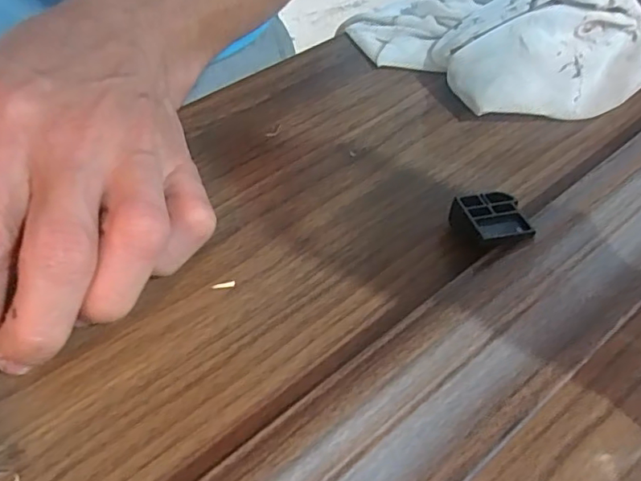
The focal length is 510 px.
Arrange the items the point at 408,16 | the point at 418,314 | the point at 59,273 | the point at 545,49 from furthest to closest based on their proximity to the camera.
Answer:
the point at 408,16
the point at 545,49
the point at 418,314
the point at 59,273

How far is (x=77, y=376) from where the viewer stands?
157 millimetres

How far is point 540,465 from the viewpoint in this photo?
147mm

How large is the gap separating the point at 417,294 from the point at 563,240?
0.181 feet

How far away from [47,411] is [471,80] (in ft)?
0.730

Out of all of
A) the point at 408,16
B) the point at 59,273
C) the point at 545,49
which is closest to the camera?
the point at 59,273

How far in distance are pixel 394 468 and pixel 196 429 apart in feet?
0.196

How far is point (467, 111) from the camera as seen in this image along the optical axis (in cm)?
25.8

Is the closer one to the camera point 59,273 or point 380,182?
point 59,273

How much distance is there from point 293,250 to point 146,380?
7.2 cm

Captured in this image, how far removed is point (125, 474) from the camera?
0.454 ft

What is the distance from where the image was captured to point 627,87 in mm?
260

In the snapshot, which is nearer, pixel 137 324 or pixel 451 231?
pixel 137 324

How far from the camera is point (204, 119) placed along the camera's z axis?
0.244 metres

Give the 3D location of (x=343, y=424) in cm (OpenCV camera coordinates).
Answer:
(0.6, 5.1, 13.8)

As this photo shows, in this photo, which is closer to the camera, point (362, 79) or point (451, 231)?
point (451, 231)

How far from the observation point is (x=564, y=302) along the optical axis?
178mm

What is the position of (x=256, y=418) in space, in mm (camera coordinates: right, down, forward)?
(-20, 55, 152)

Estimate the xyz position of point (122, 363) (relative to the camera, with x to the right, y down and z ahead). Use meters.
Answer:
(-0.065, 0.040, 0.161)

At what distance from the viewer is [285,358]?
166 millimetres

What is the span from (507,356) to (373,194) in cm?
8.7

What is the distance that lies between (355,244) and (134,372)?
0.093m

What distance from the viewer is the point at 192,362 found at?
0.533 ft
